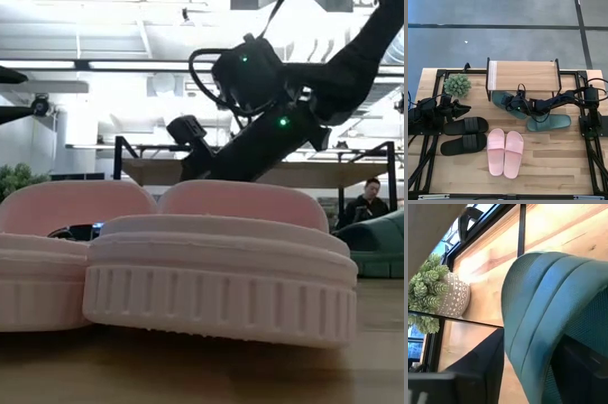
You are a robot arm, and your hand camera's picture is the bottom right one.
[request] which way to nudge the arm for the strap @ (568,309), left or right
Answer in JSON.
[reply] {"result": "right"}
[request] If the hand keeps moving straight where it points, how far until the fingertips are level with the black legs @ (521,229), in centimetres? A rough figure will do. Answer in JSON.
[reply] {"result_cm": 20}
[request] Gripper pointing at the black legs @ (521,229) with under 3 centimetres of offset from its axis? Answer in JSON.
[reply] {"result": false}
